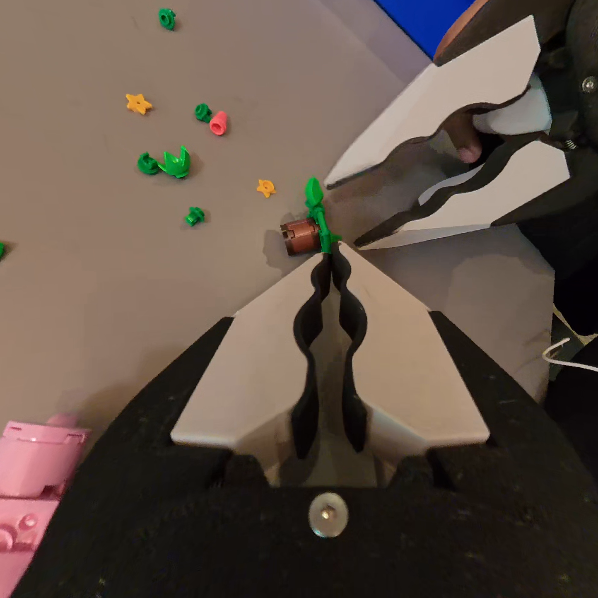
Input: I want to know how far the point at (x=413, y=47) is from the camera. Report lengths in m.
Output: Looks like 0.283 metres.
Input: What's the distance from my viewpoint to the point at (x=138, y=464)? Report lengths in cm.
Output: The camera is 6.5 centimetres from the point at (x=138, y=464).
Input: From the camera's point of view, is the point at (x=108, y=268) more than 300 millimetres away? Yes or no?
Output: No.
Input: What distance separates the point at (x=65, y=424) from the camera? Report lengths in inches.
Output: The depth is 4.0 inches.
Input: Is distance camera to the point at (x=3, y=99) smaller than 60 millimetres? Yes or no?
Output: No.
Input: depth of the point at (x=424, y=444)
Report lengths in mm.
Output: 63 millimetres or so.
